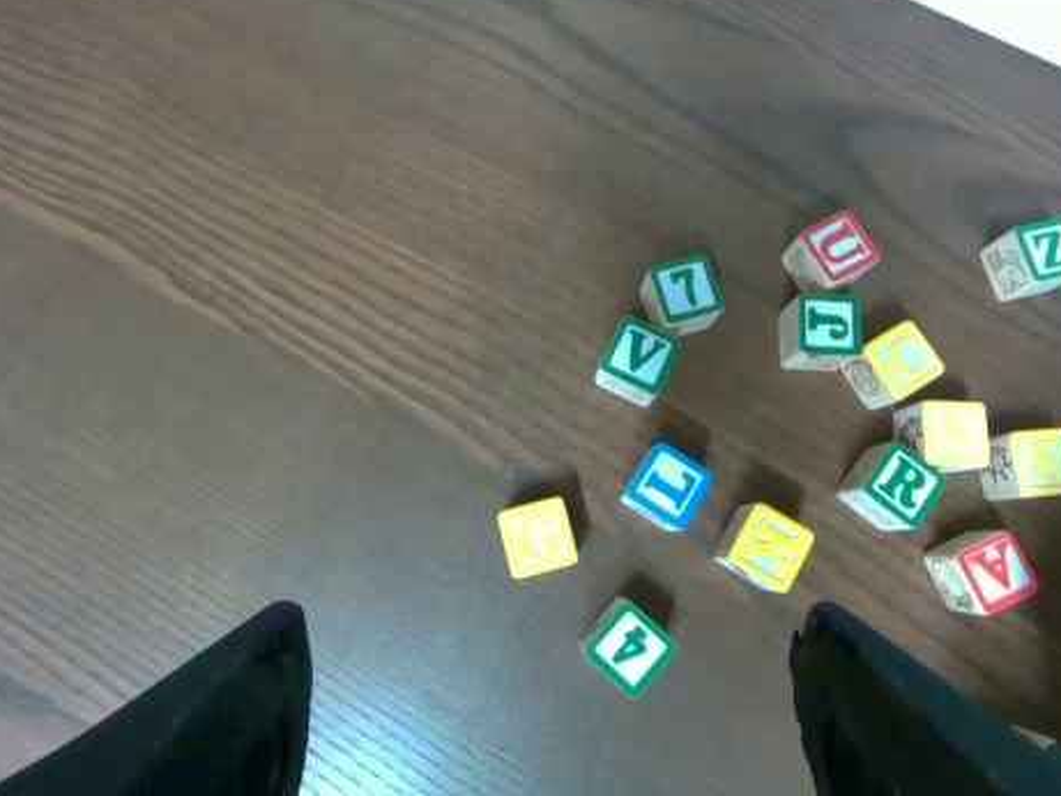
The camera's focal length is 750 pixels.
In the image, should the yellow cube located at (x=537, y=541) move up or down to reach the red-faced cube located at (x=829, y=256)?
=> Up.
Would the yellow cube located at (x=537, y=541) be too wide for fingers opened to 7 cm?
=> No.
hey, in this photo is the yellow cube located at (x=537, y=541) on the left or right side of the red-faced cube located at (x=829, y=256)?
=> Left.
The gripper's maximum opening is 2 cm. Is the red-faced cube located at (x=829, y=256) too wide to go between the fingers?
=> Yes.
